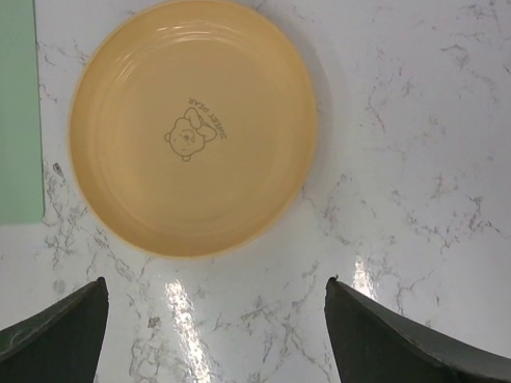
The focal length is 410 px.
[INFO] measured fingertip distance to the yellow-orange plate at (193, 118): 21 centimeters
